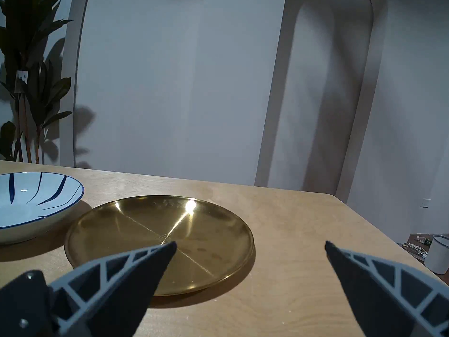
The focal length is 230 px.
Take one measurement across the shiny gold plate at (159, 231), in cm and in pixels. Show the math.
Real span: about 21.5 cm
Opposite edges: (64, 248), (255, 248)
Span in pixels = 255 - 64 = 191 px
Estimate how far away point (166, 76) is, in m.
1.506
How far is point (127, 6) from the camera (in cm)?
131.2
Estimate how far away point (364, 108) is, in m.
1.742
